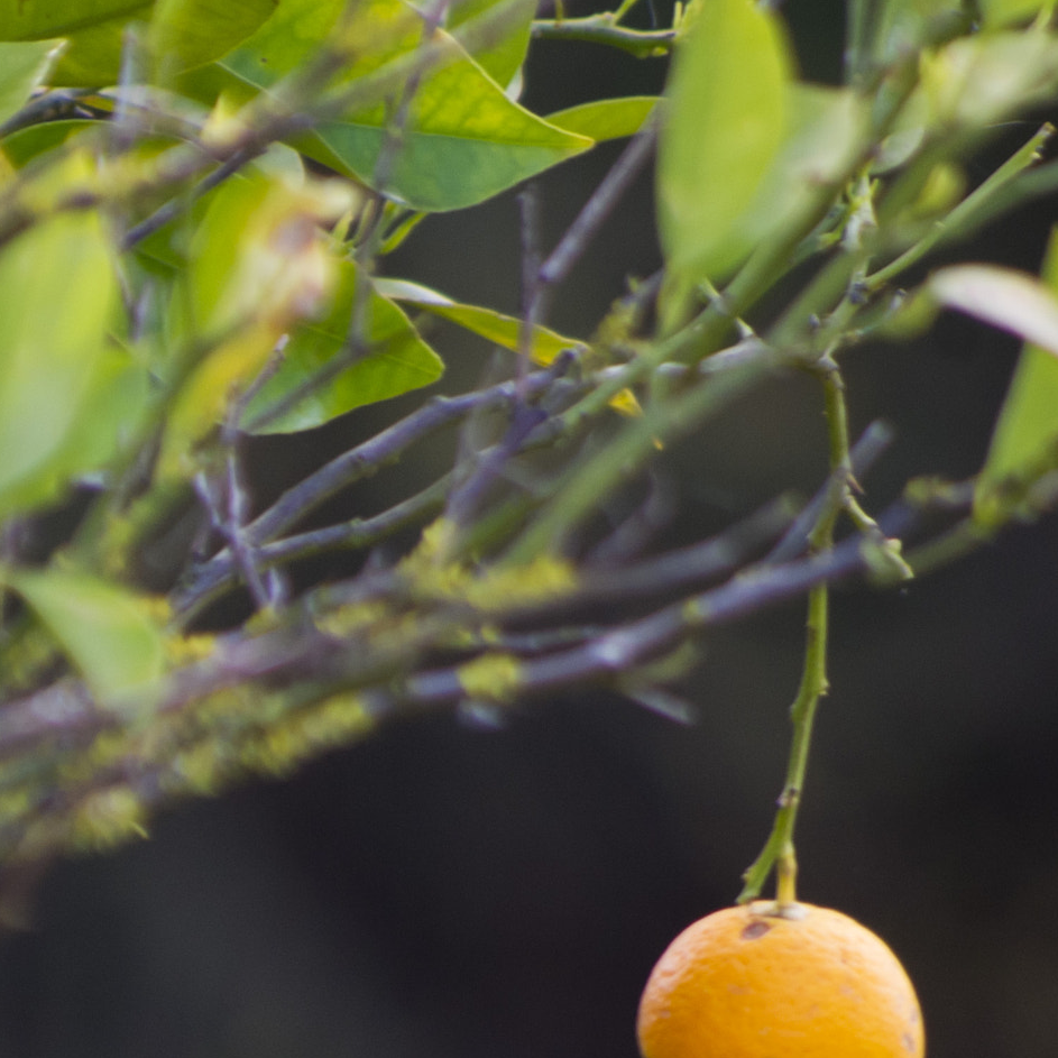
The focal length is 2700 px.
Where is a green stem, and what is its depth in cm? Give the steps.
Pixel: (809, 670)
Edge pixels: (778, 900), (837, 371)
Size in pixels = √((837 − 778)² + (900 − 371)²) = 532 px
Actual size ≈ 12.6 cm
Distance = focal length × actual size / size in pixels = 2700 × 12.6 / 532 = 63.9 cm
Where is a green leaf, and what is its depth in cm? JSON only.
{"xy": [440, 115], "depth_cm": 61.3}
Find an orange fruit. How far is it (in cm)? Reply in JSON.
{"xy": [780, 1042], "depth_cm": 65.4}
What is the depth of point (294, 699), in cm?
42.9
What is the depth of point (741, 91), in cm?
43.8
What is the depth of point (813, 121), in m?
0.457
